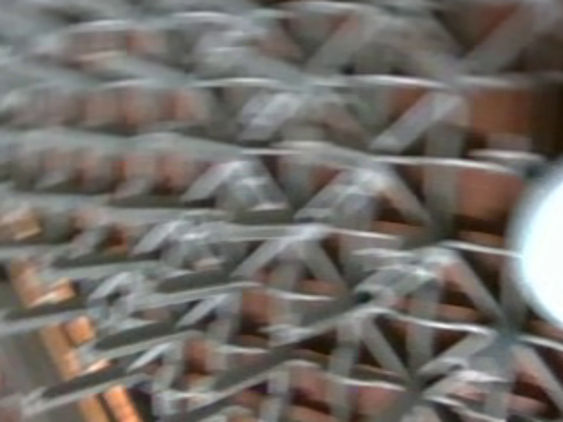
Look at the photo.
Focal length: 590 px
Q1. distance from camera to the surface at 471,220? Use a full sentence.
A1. The photo places the surface at 471,220 at a depth of 28.1 cm.

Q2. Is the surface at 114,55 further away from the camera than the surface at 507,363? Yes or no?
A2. yes

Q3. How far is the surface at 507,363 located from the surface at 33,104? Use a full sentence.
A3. The vector from the surface at 507,363 to the surface at 33,104 has a length of 35.4 cm.

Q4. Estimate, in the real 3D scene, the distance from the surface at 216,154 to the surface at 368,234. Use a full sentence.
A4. As the crow flies, the surface at 216,154 to the surface at 368,234 is 10.2 cm.

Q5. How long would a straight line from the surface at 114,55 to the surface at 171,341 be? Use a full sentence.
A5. The segment joining the surface at 114,55 and the surface at 171,341 has a length of 18.9 cm.

